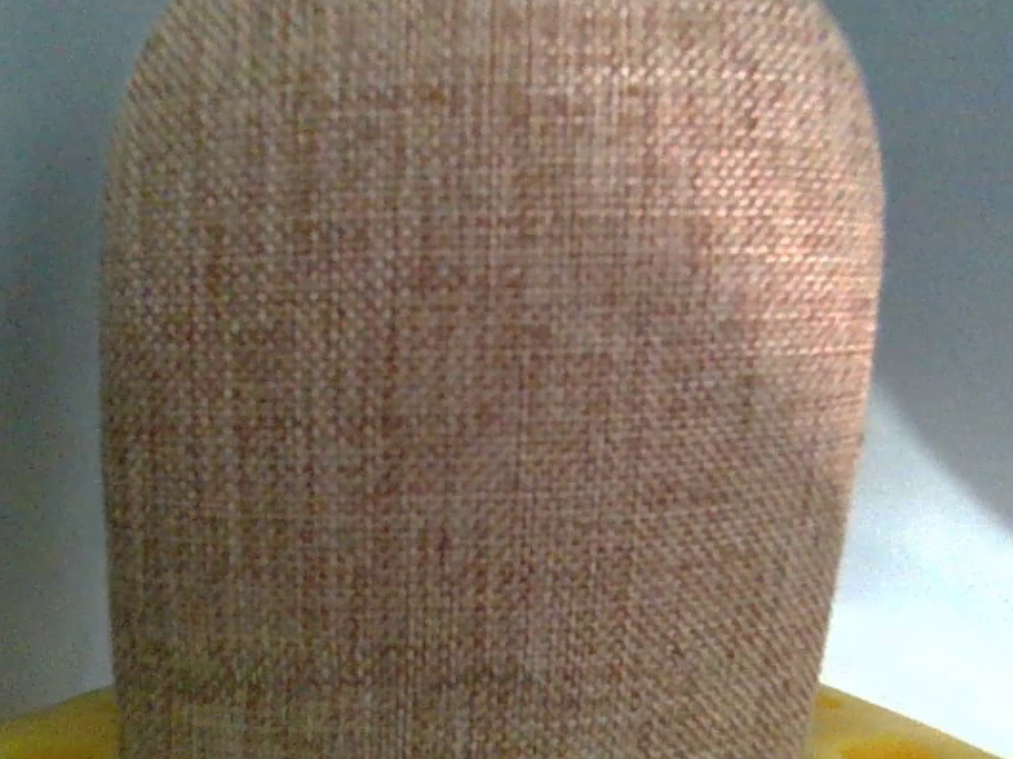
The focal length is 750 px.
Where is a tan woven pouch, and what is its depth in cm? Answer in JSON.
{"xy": [491, 262], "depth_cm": 5.5}
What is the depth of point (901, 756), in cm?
7.0
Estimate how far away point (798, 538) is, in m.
0.063
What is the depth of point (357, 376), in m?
0.055
